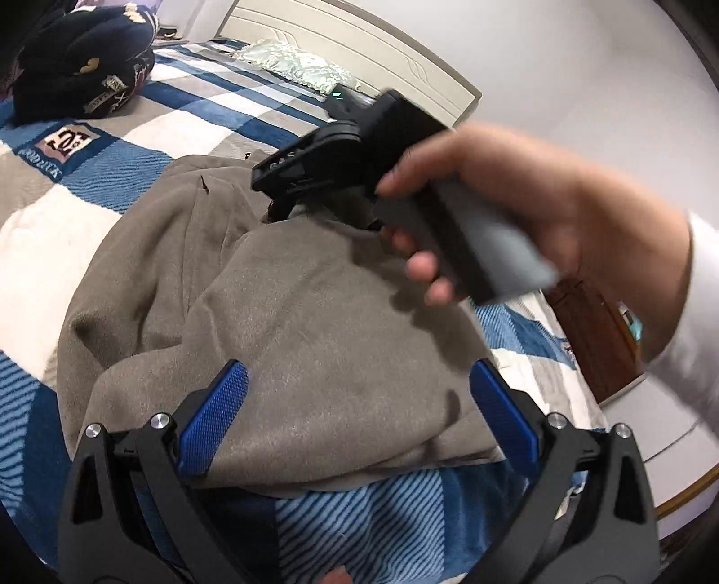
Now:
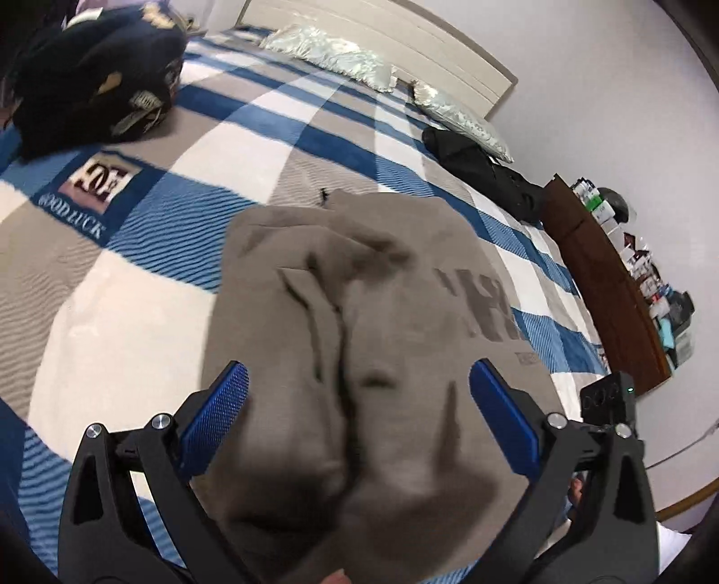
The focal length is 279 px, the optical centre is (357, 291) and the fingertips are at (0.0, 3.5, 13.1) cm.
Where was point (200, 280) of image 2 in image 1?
[119, 208]
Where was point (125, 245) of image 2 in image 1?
[72, 183]
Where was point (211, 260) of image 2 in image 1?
[134, 197]
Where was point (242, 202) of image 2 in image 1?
[173, 162]
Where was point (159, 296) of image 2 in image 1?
[85, 216]
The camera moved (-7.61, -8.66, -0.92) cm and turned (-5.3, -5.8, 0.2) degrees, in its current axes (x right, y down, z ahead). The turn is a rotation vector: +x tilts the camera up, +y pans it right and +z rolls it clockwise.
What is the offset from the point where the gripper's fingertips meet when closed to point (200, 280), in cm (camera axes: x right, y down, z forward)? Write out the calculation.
Match in image 1: (119, 208)
Lens distortion: too large to triangulate
Depth ≈ 20.5 cm
Right of the camera ≈ -13.1 cm
Down from the camera ≈ -0.9 cm
From the fingertips = (right, down, depth) - fingertips = (-13.1, -0.9, 20.5) - (0.0, 3.5, 13.1) = (-13.1, -4.4, 7.4) cm
Between the fingers? no
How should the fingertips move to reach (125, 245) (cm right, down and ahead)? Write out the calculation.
Match in image 1: (72, 183)
Lens distortion: too large to triangulate
Depth ≈ 17.8 cm
Right of the camera ≈ -20.4 cm
Down from the camera ≈ -4.0 cm
From the fingertips = (right, down, depth) - fingertips = (-20.4, -4.0, 17.8) - (0.0, 3.5, 13.1) = (-20.4, -7.5, 4.7) cm
Between the fingers? no
